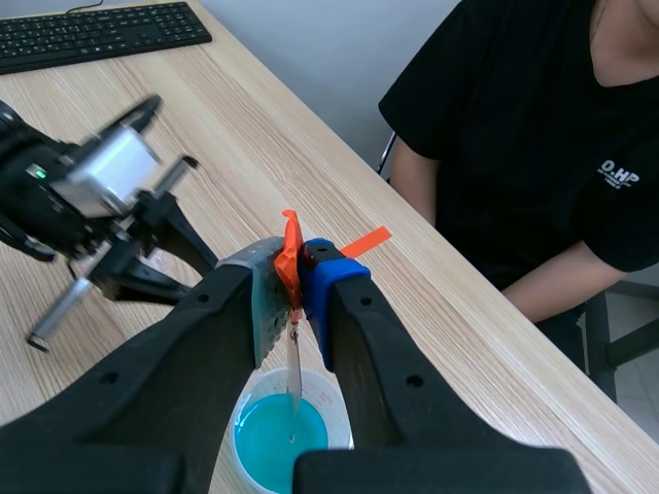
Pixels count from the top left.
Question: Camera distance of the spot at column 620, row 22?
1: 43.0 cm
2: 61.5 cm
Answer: 1

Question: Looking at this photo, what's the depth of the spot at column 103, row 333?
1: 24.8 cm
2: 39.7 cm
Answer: 2

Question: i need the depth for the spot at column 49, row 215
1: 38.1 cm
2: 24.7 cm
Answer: 2

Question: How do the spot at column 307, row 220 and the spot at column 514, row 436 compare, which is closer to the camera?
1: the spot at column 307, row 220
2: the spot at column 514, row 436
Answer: 2

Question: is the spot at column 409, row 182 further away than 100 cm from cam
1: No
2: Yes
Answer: 1

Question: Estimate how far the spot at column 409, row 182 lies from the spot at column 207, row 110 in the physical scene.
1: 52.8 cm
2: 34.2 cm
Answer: 2

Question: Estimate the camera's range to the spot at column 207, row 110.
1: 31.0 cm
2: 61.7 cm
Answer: 2

